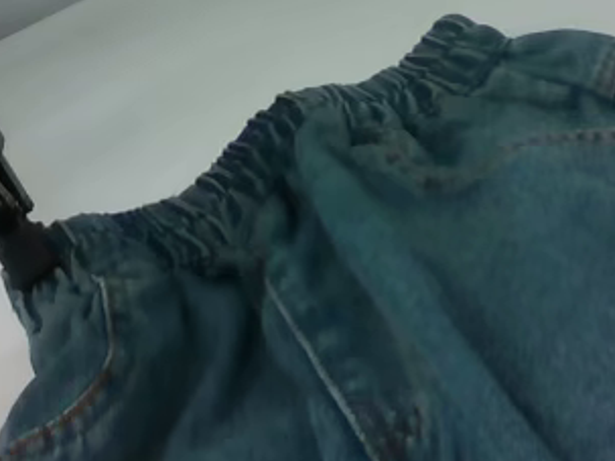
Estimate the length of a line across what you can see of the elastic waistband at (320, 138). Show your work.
Real size ≈ 19.7 cm
Edge pixels: (89, 271), (502, 35)
Apparent size = sqrt((502 - 89)^2 + (271 - 35)^2) = 476 px
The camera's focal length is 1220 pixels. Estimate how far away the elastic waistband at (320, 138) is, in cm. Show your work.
Distance from the camera = focal length * real size / apparent size = 1220 * 19.7 / 476 = 50.5 cm
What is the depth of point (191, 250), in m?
0.469
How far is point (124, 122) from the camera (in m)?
0.631
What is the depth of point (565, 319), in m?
0.361
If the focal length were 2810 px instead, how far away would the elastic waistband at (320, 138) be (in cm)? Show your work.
Distance from the camera = focal length * real size / apparent size = 2810 * 19.7 / 476 = 116.3 cm
